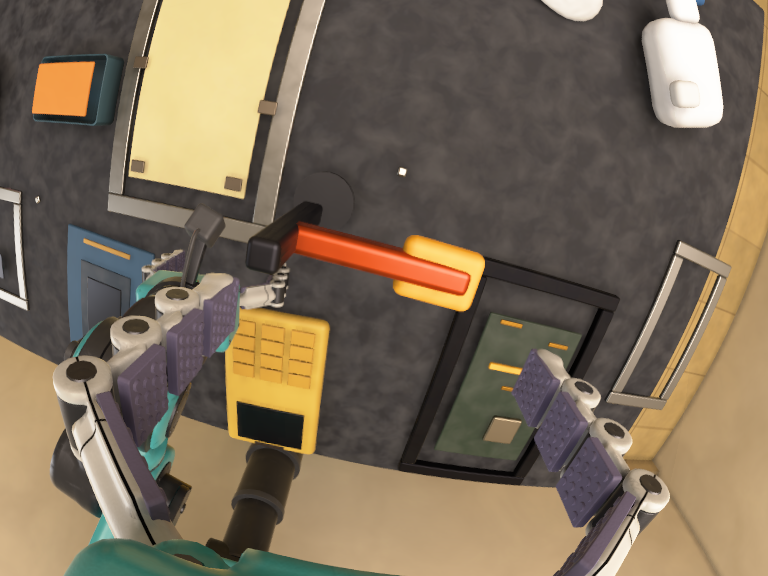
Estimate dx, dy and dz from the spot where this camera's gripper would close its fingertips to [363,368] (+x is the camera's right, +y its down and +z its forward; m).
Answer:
(-0.035, 0.119, 0.521)

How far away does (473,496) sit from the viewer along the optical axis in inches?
55.56

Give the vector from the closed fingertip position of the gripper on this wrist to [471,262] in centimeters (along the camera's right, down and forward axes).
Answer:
(8.1, -4.4, 20.8)

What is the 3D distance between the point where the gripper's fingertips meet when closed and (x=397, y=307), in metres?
0.481

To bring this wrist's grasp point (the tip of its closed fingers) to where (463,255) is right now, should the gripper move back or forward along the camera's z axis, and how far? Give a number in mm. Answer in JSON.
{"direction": "forward", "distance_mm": 209}

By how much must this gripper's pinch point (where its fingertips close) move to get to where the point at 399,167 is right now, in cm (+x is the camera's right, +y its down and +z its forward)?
(2.2, -19.3, 39.7)

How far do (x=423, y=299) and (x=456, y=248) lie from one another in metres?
0.058

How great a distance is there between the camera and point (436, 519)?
4.160 ft

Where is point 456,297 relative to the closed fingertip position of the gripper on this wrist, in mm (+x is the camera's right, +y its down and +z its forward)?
(69, -11, 220)

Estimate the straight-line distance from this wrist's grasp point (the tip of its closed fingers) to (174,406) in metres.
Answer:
0.133

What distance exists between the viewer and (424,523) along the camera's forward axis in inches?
48.84

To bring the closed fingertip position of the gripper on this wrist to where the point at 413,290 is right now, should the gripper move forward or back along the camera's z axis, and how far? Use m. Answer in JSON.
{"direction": "forward", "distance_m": 0.220}

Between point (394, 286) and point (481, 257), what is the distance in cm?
8.7

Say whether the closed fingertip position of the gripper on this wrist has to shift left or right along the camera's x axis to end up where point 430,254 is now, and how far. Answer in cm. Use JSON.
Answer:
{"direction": "right", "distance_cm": 4.2}

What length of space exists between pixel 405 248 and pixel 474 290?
0.077m

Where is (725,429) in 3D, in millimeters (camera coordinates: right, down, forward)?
(1662, 688, 1315)

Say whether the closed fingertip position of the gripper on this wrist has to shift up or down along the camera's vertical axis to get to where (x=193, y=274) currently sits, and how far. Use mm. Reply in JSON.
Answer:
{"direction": "up", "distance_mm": 31}

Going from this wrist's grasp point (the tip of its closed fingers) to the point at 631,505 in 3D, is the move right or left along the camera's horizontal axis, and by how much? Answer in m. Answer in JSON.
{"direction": "right", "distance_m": 0.060}

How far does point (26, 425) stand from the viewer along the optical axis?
3.290 feet

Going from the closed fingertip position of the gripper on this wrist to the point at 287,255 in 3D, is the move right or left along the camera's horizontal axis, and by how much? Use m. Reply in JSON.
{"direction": "left", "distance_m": 0.080}
